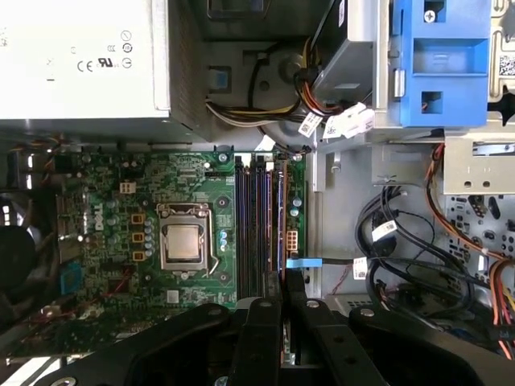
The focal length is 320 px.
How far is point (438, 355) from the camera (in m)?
0.086
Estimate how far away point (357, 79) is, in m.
0.229
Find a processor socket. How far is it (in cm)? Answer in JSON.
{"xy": [185, 223], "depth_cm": 30.8}
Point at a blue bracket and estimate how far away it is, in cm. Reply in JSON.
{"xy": [440, 35], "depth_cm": 15.1}
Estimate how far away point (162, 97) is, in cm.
16.4
